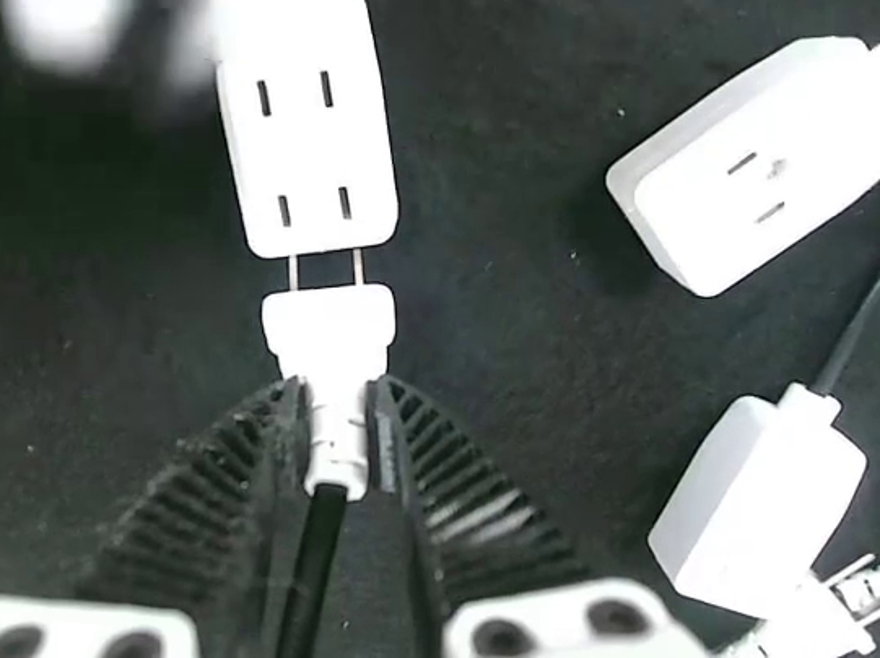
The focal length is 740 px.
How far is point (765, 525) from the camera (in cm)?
18.1
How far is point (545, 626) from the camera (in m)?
0.074
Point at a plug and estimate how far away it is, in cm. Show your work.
Location: (794, 138)
Opposite edges: (732, 81), (826, 220)
Apparent size = √((826 - 732)² + (220 - 81)²) = 168 px
True size ≈ 3.2 cm
Distance = focal length × true size / apparent size = 740 × 3.2 / 168 = 14.1 cm
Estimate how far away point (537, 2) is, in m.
0.144
